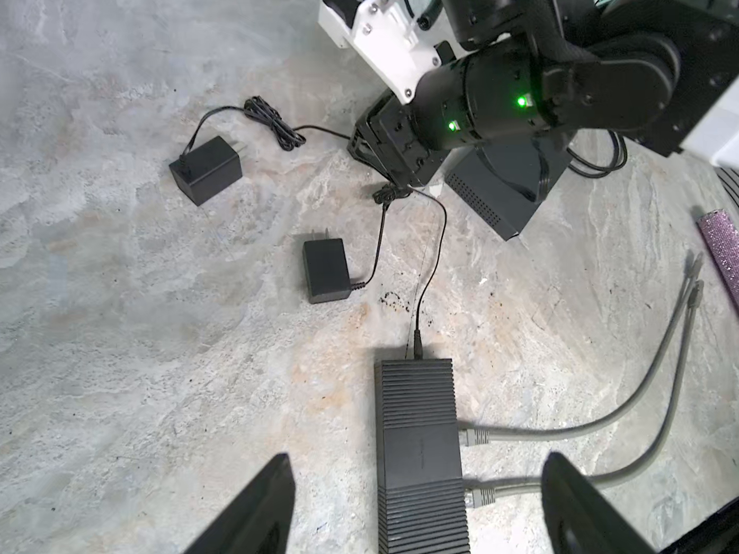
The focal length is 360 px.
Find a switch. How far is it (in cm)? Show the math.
Position in the image: (420, 460)
Opposite edges: (376, 466), (461, 463)
Apparent size = sqrt((461 - 376)^2 + (466 - 463)^2) = 85 px
Physical size ≈ 6.9 cm
Distance = focal length * physical size / apparent size = 360 * 6.9 / 85 = 29.2 cm
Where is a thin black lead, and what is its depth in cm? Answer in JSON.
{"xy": [417, 341], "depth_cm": 32.9}
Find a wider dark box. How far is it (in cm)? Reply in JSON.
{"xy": [505, 185], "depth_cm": 41.9}
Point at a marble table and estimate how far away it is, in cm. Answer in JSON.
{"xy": [81, 322], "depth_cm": 26.5}
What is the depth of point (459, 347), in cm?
35.8
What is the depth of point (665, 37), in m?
0.155
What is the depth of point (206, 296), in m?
0.300
